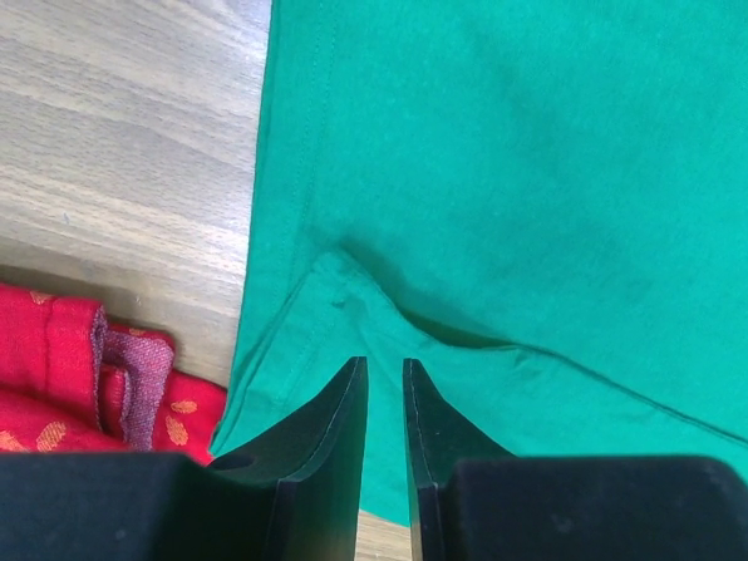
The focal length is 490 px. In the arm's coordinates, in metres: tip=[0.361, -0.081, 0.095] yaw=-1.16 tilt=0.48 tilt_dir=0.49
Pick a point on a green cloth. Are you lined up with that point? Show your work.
Green cloth: pixel (540, 200)
Spot straight below the gripper: (398, 281)
Offset right in the picture ≈ 0.059 m
Offset up in the picture ≈ 0.036 m
Picture right, in the arm's axes = (cos(yaw), sin(yaw)) = (cos(-1.16), sin(-1.16)) = (0.399, -0.917)
Picture up, in the arm's axes = (-sin(yaw), cos(yaw)) = (0.917, 0.399)
Move = offset right × picture right + offset up × picture up = 0.059 × (0.399, -0.917) + 0.036 × (0.917, 0.399) = (0.057, -0.040) m
Target = tip + move = (0.361, -0.081) + (0.057, -0.040) = (0.418, -0.121) m
Length of the move = √(0.057² + (-0.040)²) = 0.070 m
Lined up (within 0.02 m)? 0.070 ≥ 0.02, so no
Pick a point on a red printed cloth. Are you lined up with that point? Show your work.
Red printed cloth: pixel (90, 383)
Spot straight below the gripper: (398, 281)
Offset right in the picture ≈ -0.136 m
Offset up in the picture ≈ -0.040 m
Picture right, in the arm's axes = (cos(yaw), sin(yaw)) = (cos(-1.16), sin(-1.16)) = (0.399, -0.917)
Picture up, in the arm's axes = (-sin(yaw), cos(yaw)) = (0.917, 0.399)
Move = offset right × picture right + offset up × picture up = -0.136 × (0.399, -0.917) + (-0.040) × (0.917, 0.399) = (-0.091, 0.109) m
Target = tip + move = (0.361, -0.081) + (-0.091, 0.109) = (0.270, 0.028) m
Length of the move = √((-0.091)² + 0.109²) = 0.142 m
Lined up (within 0.02 m)? 0.142 ≥ 0.02, so no
